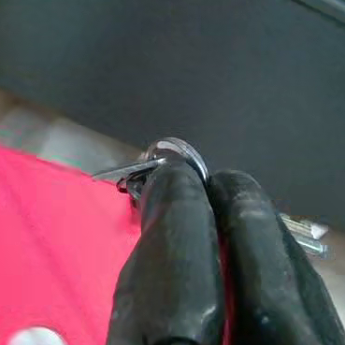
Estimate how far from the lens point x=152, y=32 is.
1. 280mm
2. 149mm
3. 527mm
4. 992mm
3.

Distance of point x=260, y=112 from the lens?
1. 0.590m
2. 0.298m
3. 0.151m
1.

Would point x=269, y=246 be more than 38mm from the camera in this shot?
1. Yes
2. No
1.

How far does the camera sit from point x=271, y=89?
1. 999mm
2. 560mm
2.

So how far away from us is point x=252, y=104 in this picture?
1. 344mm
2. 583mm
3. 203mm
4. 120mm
2.

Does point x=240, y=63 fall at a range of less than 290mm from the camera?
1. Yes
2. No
2.

